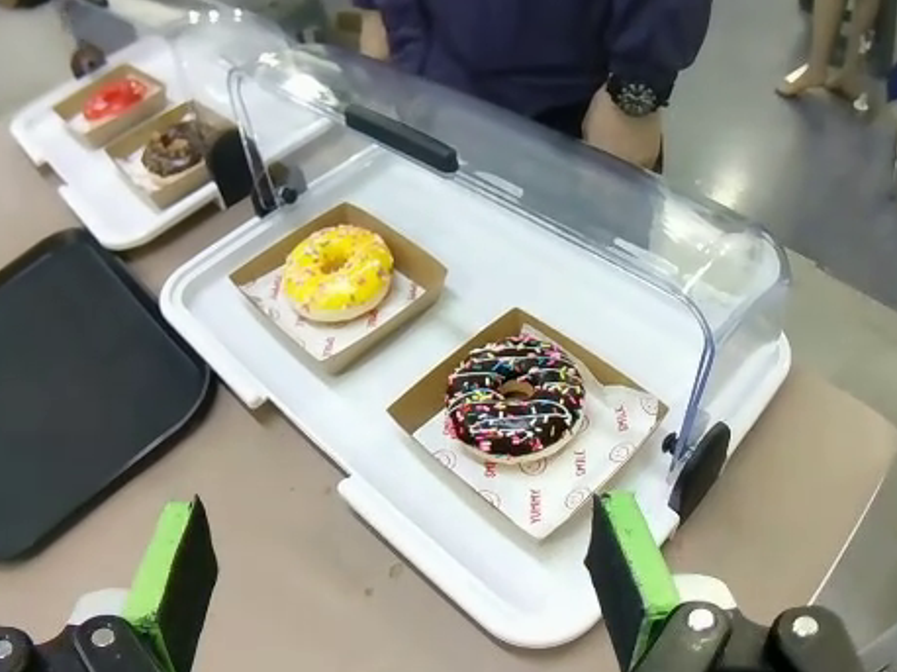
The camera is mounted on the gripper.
gripper opening for the sprinkled chocolate donut seen at column 516, row 392: 0.089 m
spatial distance the black tray seen at column 55, row 381 to the sprinkled chocolate donut seen at column 516, row 392: 0.407 m
depth reading for the black tray: 0.562 m
which nearer the sprinkled chocolate donut seen at column 516, row 392 vs the square brown cardboard holder seen at column 412, row 259: the sprinkled chocolate donut
